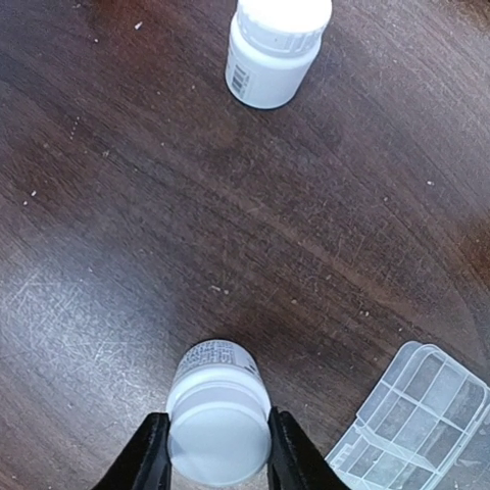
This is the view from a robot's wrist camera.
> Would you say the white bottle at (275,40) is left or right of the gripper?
right
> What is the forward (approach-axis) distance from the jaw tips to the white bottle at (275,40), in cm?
4.6 centimeters
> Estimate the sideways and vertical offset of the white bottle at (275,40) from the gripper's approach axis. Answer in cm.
right by 1.7 centimeters / up by 10.6 centimeters
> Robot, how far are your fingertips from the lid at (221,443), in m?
0.011 meters
